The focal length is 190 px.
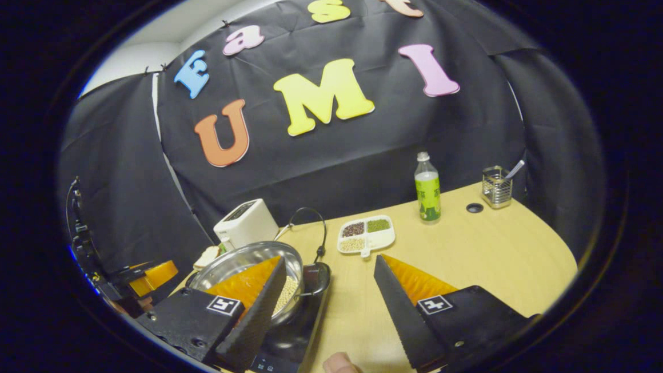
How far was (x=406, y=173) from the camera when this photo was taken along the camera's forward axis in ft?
2.351

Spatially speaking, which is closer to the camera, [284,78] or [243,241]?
[243,241]

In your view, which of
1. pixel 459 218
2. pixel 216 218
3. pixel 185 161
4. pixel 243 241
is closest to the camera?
pixel 459 218

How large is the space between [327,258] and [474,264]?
37.3 cm

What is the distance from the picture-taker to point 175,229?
30.33 inches

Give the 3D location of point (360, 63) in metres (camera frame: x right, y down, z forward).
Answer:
(0.120, -0.556, 0.578)

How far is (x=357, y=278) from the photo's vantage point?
36.5 centimetres

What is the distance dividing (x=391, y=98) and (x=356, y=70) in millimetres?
192

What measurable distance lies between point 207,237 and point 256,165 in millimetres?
676

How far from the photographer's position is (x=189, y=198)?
2.828 feet

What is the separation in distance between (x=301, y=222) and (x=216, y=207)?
1.643ft

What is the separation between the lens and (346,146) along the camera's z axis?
27.87 inches

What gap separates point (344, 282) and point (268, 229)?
0.397 metres

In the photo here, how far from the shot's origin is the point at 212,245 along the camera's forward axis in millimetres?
944

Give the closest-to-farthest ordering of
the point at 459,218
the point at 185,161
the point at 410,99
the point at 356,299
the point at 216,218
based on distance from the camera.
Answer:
1. the point at 356,299
2. the point at 459,218
3. the point at 410,99
4. the point at 185,161
5. the point at 216,218

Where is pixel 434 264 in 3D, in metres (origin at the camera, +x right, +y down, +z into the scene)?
(0.224, 0.191, 0.323)

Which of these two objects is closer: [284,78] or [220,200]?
[284,78]

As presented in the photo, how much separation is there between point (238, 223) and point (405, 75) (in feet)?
2.794

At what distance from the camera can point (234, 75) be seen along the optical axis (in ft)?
1.997

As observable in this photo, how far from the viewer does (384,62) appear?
1.834 feet

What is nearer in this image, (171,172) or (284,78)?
(284,78)

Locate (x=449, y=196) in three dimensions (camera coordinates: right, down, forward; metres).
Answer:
(0.412, 0.039, 0.550)

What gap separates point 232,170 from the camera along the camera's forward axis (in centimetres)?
78.9
